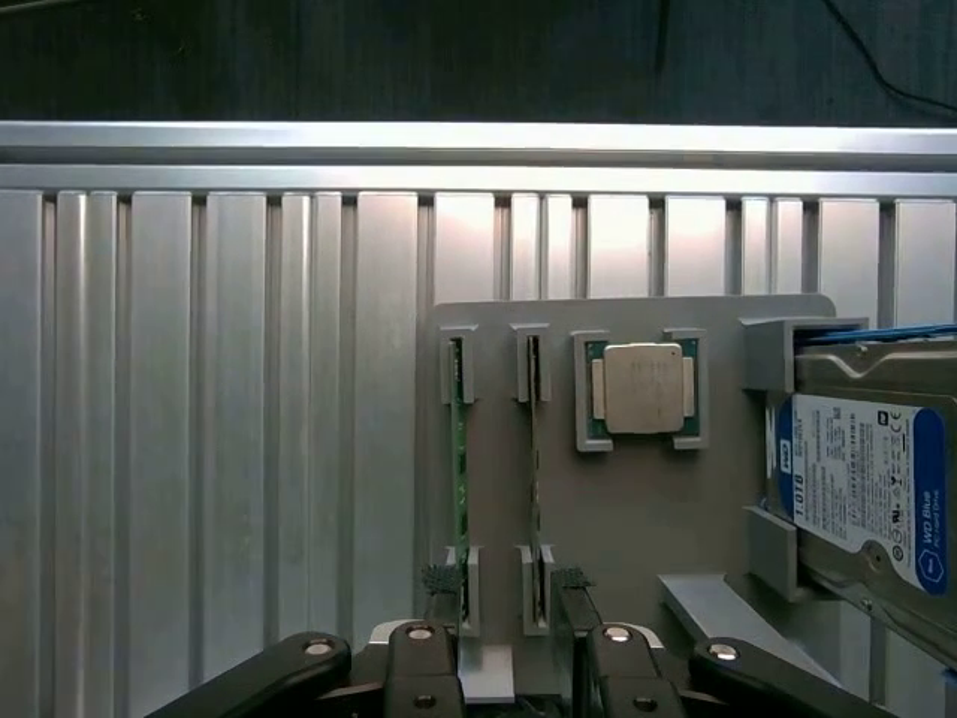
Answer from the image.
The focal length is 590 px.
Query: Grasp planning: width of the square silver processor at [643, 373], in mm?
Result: 38 millimeters.
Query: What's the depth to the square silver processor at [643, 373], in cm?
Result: 28.3 centimeters.
